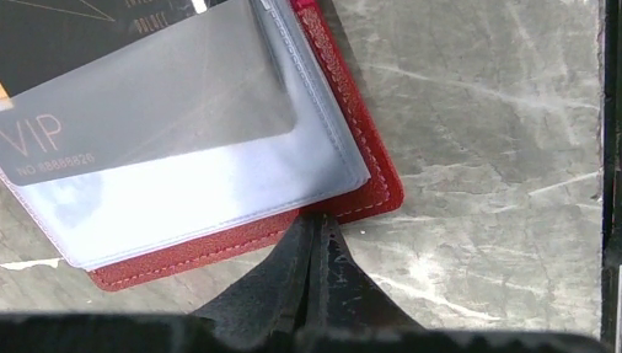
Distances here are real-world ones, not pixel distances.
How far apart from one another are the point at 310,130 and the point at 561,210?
69 millimetres

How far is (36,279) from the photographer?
188 millimetres

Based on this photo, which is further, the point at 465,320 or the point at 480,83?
the point at 465,320

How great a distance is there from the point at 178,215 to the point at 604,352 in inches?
5.05

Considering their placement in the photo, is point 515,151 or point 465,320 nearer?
point 515,151

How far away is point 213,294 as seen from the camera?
0.579 ft

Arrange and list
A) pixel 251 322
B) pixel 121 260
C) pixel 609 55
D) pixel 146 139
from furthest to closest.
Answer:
pixel 121 260, pixel 146 139, pixel 609 55, pixel 251 322

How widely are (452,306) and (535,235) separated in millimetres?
35

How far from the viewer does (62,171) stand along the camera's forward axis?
0.145 metres

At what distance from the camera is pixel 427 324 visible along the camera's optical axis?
0.548 feet

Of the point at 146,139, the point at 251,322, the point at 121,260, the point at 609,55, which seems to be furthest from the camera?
the point at 121,260

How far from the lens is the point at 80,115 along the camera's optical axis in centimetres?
13.4

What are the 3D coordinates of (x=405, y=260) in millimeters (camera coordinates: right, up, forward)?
(28, -24, 154)

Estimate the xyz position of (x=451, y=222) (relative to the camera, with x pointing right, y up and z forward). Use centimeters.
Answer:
(3.9, -1.2, 14.4)

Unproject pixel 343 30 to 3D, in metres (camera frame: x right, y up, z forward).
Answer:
(0.008, 0.034, 0.121)

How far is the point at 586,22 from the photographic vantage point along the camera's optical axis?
110mm

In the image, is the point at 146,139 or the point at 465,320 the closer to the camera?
the point at 146,139

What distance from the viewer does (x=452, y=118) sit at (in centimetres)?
12.8

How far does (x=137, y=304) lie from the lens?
0.186 meters

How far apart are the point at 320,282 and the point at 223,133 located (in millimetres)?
54

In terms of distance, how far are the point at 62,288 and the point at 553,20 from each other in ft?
0.569

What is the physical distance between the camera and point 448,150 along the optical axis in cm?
13.3

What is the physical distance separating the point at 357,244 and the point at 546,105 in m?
0.064
